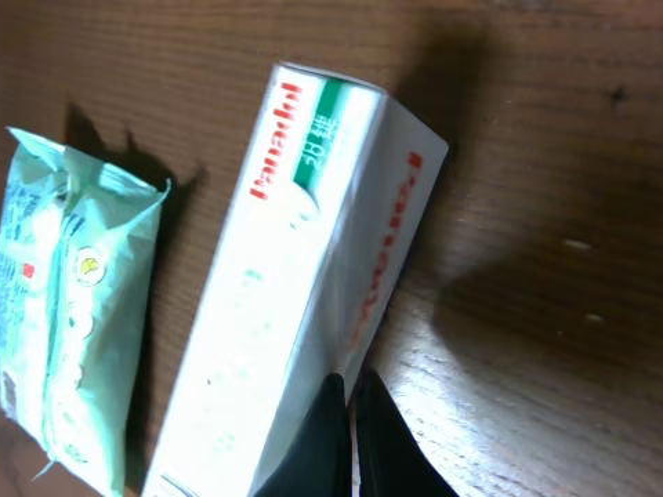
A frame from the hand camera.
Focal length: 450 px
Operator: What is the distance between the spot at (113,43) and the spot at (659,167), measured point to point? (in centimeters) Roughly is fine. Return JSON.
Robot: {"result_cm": 19}
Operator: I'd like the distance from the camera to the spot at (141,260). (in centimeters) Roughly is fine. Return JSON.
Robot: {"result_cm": 15}
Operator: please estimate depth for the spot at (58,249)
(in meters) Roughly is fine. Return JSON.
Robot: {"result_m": 0.15}
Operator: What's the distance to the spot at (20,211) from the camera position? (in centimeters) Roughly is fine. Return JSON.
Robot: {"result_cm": 17}
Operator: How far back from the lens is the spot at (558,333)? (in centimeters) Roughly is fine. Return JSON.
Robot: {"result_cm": 11}
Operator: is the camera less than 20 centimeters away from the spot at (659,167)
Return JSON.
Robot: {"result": true}
